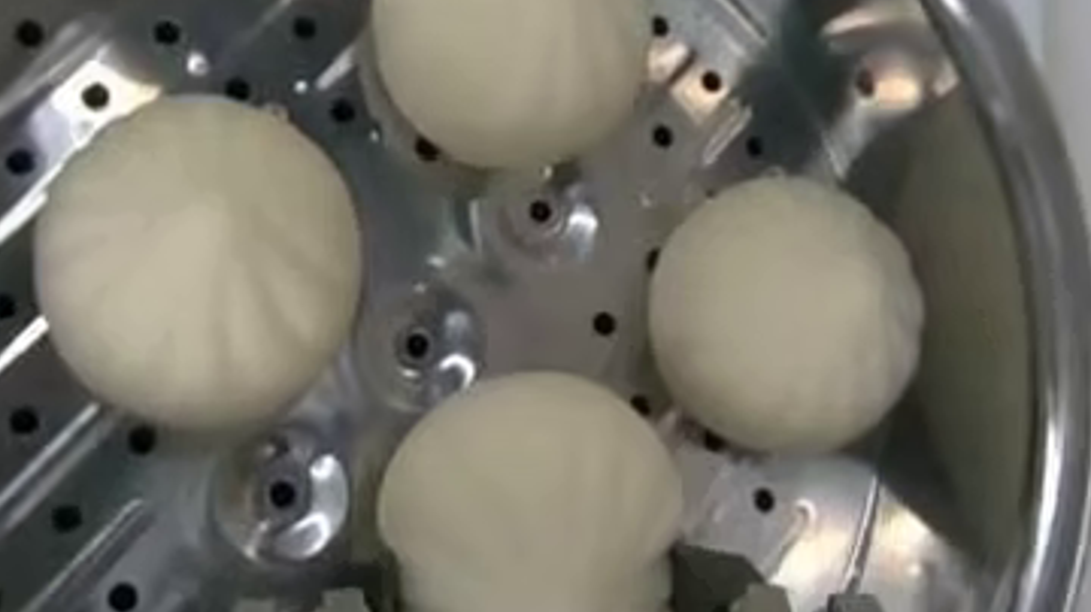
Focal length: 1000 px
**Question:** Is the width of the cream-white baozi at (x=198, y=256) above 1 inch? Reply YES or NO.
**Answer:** YES.

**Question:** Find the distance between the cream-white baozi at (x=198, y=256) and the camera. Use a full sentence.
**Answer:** The cream-white baozi at (x=198, y=256) is at a depth of 8.1 inches.

